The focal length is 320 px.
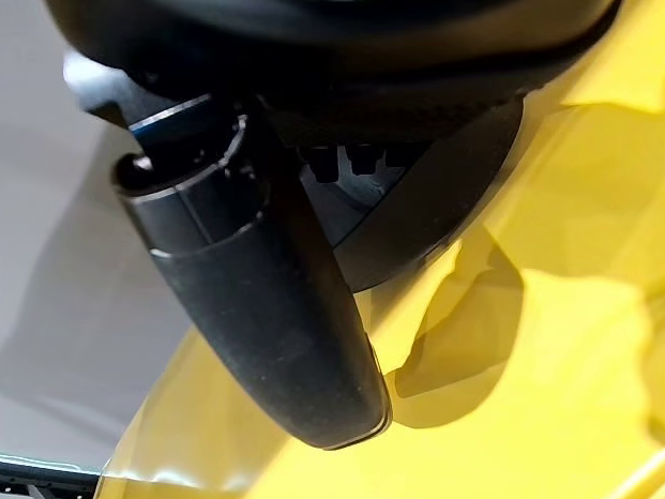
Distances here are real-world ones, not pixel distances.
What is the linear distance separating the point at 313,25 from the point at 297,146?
0.097 ft

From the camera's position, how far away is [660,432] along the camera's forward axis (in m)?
0.082

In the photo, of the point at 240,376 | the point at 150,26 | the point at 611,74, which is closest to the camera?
the point at 150,26

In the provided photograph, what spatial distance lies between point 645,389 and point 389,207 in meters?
0.095

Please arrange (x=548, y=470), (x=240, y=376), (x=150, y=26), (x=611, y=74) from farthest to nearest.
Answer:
(x=611, y=74) > (x=548, y=470) > (x=240, y=376) > (x=150, y=26)

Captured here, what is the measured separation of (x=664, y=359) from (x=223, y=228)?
0.400 ft

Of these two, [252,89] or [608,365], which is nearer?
[252,89]

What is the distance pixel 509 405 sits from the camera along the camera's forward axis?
0.373 feet

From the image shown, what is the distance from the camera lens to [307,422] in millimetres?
76

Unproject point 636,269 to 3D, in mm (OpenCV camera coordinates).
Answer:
(98, 6, 103)

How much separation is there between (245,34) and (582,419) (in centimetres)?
13.0

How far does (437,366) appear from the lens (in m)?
0.136

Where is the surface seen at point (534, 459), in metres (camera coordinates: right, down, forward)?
(0.065, 0.068, 0.101)

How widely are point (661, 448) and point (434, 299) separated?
82 mm

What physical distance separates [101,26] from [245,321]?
0.154 feet

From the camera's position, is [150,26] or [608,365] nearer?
[150,26]

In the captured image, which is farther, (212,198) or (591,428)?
(591,428)

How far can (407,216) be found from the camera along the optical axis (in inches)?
5.21

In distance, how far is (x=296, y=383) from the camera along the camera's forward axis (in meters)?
0.069

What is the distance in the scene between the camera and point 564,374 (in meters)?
0.105

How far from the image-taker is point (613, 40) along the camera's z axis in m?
0.145

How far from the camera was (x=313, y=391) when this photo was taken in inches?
2.78

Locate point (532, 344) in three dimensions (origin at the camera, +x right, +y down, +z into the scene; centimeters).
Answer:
(7.3, 3.4, 11.6)
